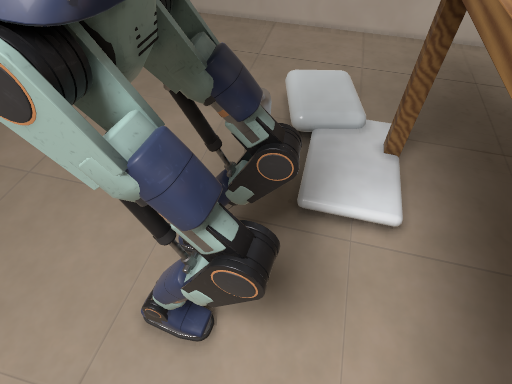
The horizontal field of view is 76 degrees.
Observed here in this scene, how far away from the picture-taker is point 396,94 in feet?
5.45

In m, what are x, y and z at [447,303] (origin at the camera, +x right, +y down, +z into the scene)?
(0.541, 0.315, 0.925)

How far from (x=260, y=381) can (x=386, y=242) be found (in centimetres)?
57.4

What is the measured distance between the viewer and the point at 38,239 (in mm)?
1037

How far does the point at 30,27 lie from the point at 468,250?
1207mm

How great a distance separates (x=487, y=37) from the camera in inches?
17.75

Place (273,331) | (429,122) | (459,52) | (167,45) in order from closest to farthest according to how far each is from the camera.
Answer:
(167,45)
(273,331)
(429,122)
(459,52)

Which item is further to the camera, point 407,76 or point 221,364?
point 407,76

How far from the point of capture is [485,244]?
1.06 m

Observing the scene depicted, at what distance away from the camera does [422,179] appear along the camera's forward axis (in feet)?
4.12

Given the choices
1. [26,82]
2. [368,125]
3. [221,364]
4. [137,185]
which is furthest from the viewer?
[368,125]

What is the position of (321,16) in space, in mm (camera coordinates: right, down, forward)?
(433, -1161, 2165)

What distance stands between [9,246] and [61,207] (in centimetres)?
18.6

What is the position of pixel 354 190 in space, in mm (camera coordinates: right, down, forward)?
(339, -5, 1127)

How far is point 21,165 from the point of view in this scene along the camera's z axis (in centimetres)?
125.9

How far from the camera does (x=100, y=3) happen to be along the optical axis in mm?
336

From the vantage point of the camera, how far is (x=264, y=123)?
2.106 ft

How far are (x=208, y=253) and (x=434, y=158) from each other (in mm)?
1186

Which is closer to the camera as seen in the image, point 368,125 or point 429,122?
point 368,125

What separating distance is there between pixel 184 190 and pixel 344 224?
803 mm

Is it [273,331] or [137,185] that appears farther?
[273,331]

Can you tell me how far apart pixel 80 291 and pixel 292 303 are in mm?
599

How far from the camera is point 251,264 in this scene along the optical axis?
0.48 meters
